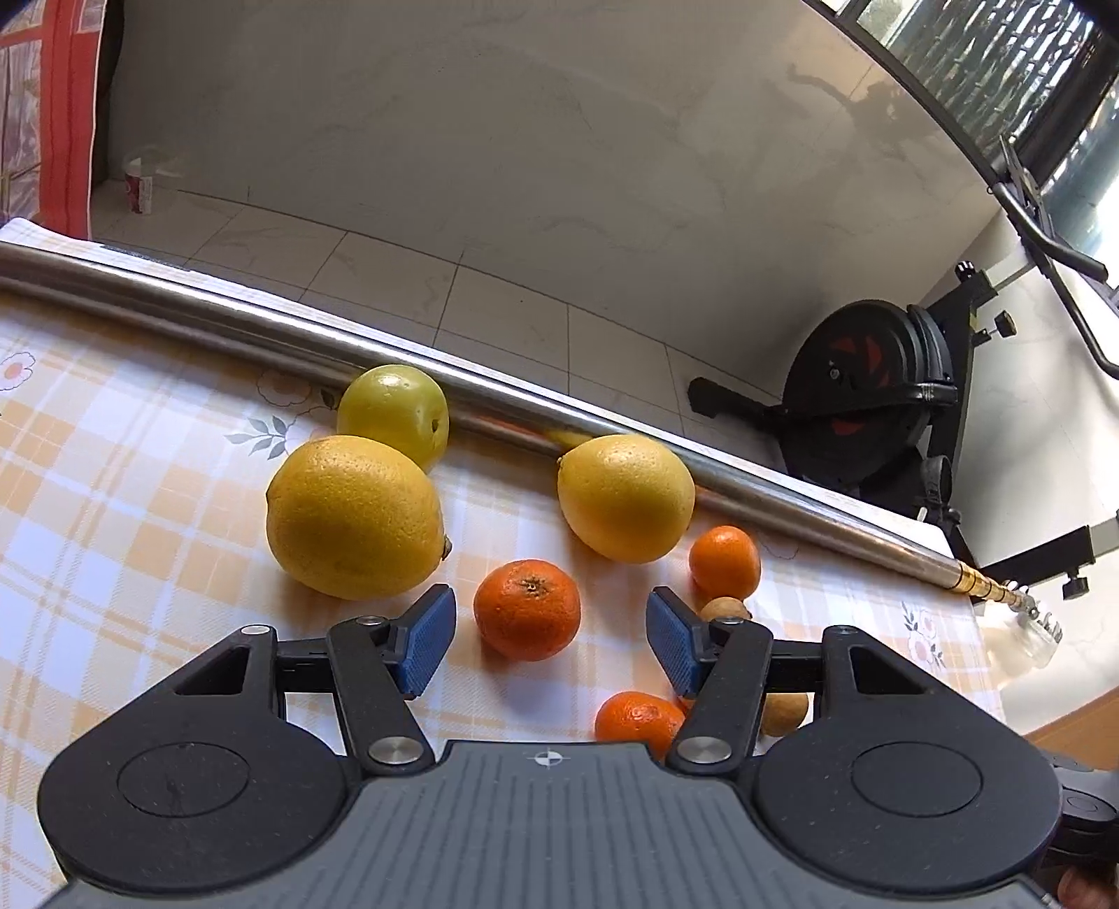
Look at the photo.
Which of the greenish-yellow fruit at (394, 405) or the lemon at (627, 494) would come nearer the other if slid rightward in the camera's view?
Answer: the greenish-yellow fruit
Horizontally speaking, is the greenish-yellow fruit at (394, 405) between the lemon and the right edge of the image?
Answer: no
